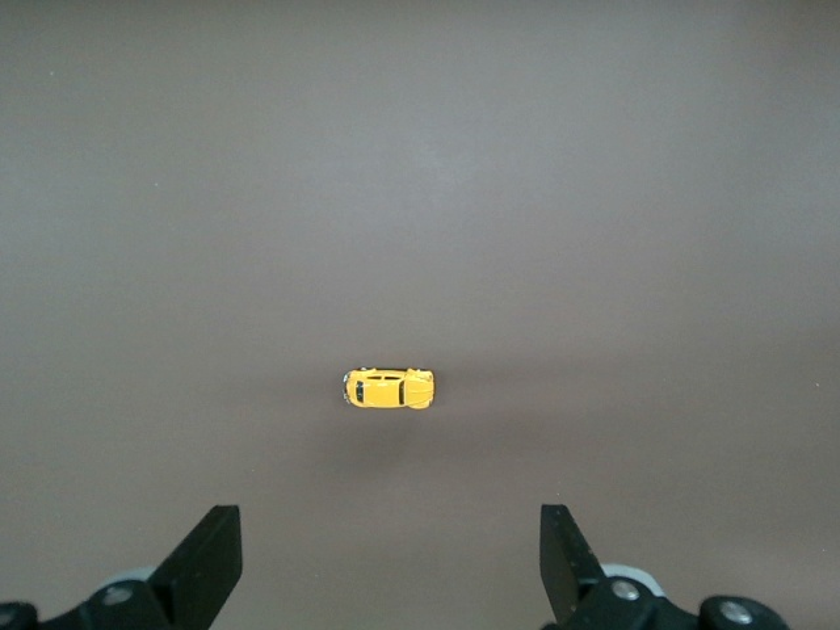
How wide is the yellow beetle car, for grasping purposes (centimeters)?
Best guess: 4.5 centimetres.
